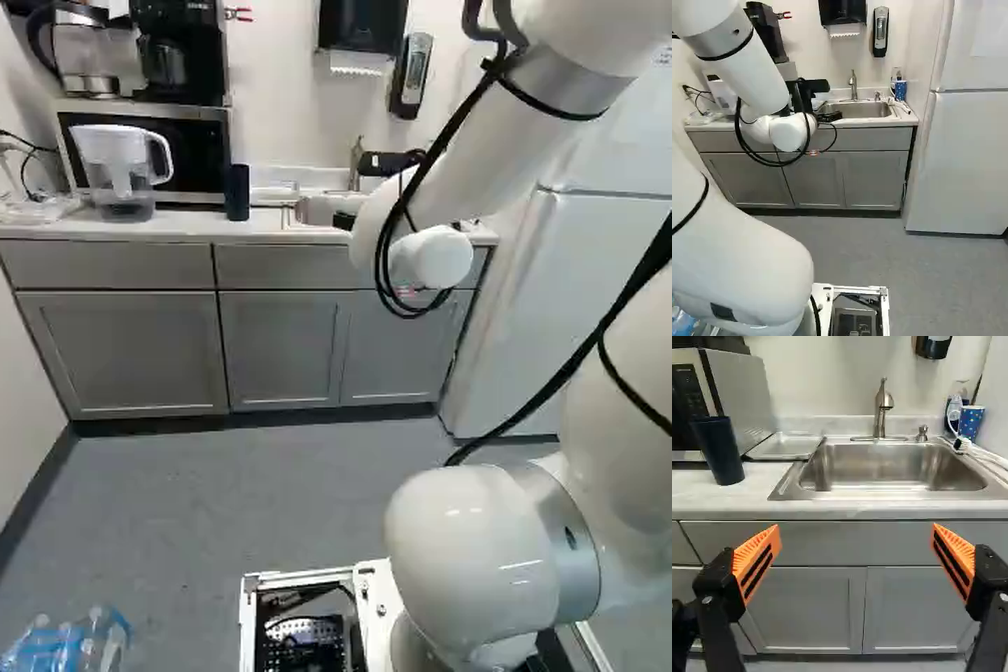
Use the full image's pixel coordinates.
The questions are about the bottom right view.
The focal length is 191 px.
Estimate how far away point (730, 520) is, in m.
0.43
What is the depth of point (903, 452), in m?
0.78
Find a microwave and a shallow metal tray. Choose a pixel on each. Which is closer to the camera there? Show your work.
Microwave: pixel (721, 387), depth ~ 48.7 cm
Shallow metal tray: pixel (784, 445), depth ~ 75.8 cm
Comparison: 48.7 < 75.8
Answer: microwave
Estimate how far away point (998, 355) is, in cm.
64.5
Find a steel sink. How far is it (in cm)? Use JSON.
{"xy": [882, 467], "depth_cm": 80.7}
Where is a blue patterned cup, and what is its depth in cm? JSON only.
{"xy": [970, 422], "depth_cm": 71.1}
